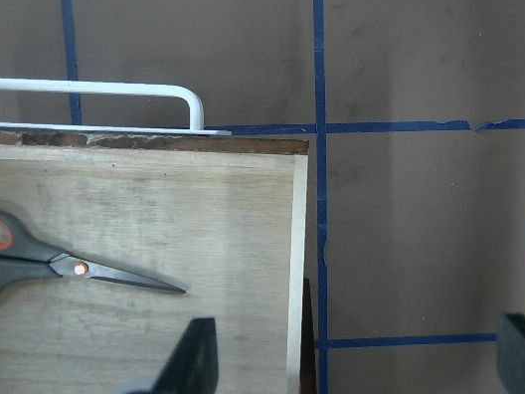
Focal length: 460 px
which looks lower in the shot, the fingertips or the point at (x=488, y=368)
the point at (x=488, y=368)

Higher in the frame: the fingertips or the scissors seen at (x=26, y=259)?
the scissors seen at (x=26, y=259)

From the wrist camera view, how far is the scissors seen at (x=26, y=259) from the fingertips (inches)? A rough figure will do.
12

